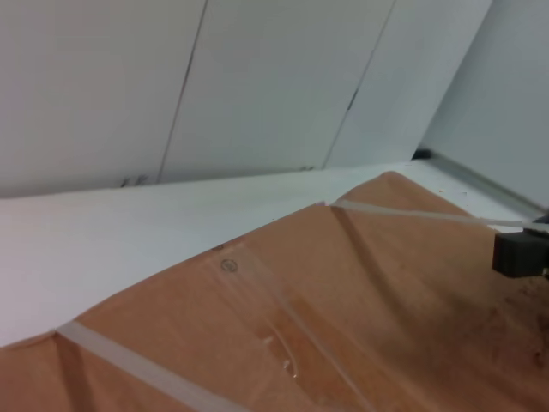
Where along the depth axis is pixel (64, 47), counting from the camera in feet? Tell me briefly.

2.1 ft or so.

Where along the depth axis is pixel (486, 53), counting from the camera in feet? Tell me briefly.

4.5 ft or so.

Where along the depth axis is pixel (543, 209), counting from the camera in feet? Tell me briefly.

4.3 ft or so.

